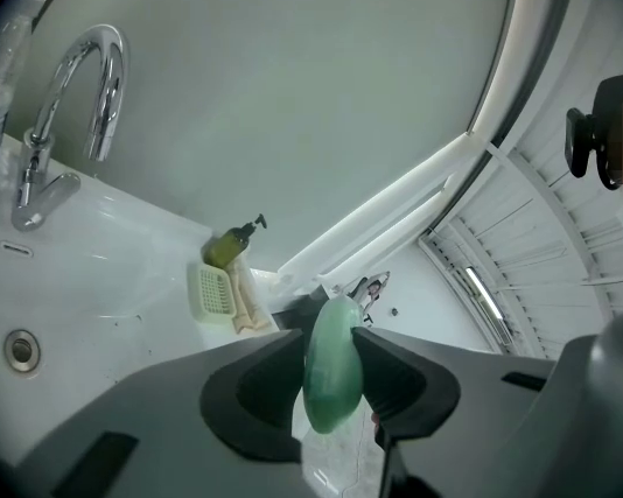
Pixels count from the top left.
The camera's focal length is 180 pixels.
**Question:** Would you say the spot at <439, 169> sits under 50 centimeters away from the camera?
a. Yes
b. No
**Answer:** b

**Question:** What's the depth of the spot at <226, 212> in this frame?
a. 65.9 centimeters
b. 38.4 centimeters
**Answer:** a

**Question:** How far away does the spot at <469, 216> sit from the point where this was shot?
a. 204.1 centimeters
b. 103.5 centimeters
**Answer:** a

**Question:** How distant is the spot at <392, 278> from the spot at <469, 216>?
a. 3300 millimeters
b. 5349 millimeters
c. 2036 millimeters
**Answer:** c

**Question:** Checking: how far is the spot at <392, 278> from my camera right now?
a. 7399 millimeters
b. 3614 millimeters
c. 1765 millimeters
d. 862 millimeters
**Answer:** b

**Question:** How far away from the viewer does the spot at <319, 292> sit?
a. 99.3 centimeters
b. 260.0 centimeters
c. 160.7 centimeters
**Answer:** c

